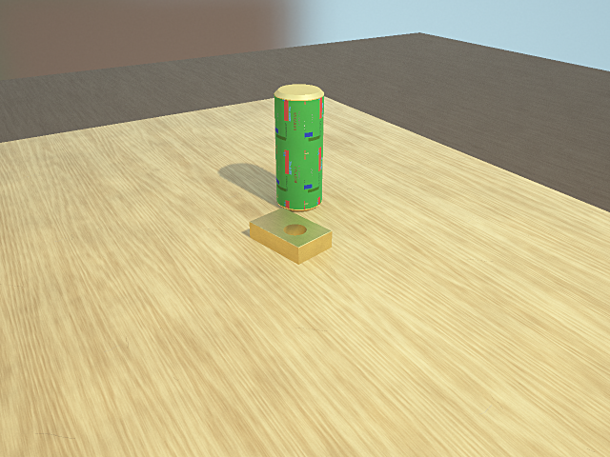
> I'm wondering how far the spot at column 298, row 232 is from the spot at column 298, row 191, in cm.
6.4
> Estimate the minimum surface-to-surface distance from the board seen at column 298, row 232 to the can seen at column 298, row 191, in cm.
2.6
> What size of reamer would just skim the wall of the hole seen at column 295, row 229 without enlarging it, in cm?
2.3
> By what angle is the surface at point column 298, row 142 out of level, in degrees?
90
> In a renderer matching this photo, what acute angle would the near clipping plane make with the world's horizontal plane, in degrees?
61
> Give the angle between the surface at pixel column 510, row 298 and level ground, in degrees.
0
